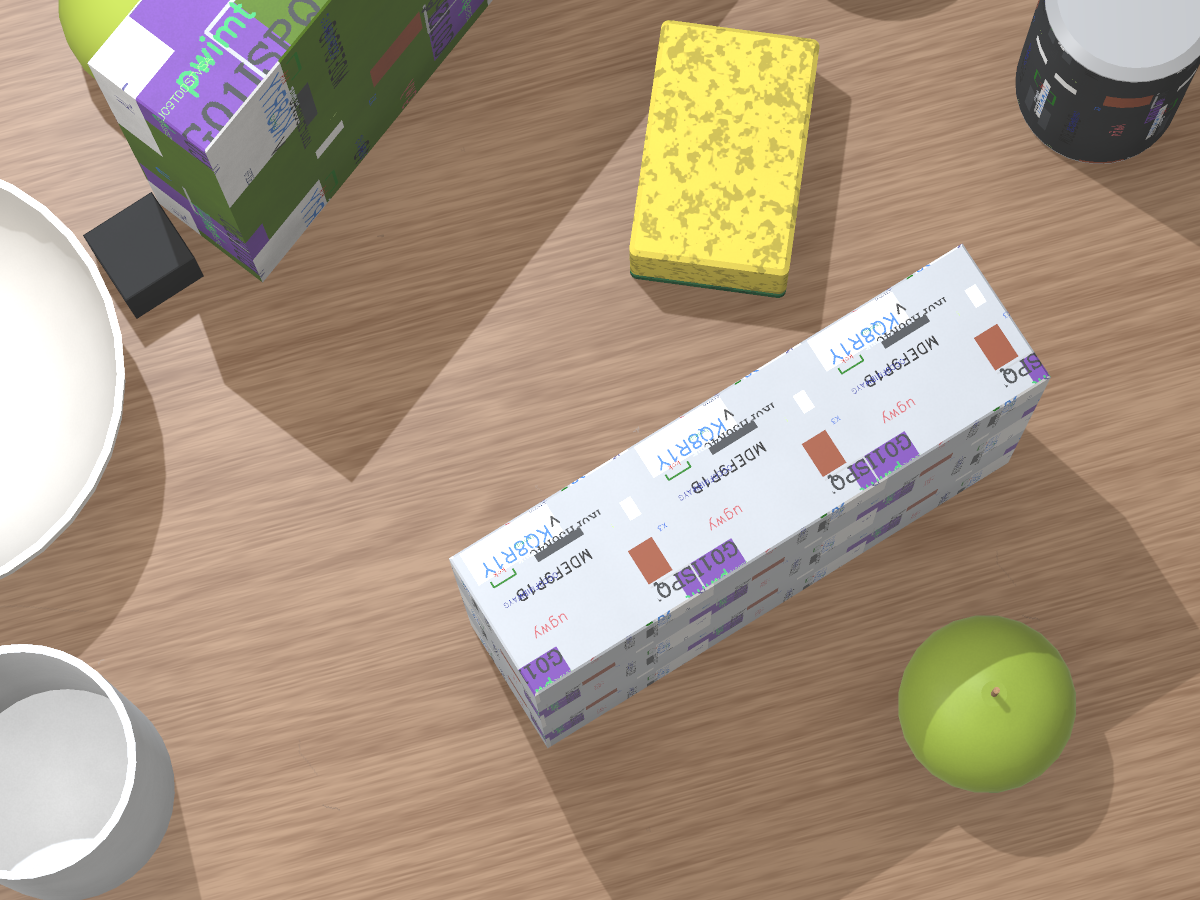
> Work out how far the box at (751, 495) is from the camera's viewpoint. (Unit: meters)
1.30m.
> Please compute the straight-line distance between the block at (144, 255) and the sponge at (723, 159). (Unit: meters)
0.23m.
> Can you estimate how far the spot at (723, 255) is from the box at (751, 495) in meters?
0.17m.
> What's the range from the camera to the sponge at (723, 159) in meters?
1.44m.
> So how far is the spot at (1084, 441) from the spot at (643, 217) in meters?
0.20m.
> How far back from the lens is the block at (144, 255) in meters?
1.45m.
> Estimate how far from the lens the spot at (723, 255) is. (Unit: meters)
1.44m.
